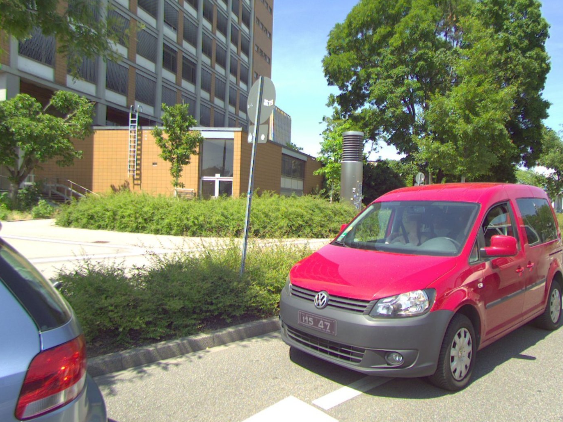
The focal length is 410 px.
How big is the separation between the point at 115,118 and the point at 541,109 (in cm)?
3136

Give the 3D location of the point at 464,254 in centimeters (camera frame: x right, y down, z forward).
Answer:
(162, 37, 371)

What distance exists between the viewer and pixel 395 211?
561cm

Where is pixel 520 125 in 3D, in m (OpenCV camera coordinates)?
(18.53, -6.39, 32.49)

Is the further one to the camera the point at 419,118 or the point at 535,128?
the point at 535,128

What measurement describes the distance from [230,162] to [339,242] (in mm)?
23511

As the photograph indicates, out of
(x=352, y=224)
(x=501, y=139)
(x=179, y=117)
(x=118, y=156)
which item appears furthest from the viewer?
(x=501, y=139)

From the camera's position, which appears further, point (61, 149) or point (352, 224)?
point (61, 149)

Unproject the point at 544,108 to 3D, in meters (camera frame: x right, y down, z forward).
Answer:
(17.94, -6.73, 28.69)

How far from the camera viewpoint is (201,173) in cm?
2329

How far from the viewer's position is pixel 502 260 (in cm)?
409

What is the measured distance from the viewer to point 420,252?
3.87m

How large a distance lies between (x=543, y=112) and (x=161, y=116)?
26.3 meters

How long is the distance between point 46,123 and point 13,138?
1684 mm

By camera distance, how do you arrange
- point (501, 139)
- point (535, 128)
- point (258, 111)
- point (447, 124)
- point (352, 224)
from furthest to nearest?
1. point (535, 128)
2. point (501, 139)
3. point (447, 124)
4. point (258, 111)
5. point (352, 224)

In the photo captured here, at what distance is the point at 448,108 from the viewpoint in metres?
10.7

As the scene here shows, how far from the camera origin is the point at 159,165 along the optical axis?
76.3 ft

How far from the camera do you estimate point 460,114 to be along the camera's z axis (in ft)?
35.5

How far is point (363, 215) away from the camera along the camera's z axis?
5.04 m

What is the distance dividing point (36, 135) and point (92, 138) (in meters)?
5.51

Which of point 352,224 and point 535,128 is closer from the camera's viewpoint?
point 352,224

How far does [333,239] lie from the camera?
484 cm

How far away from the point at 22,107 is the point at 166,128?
30.4 feet
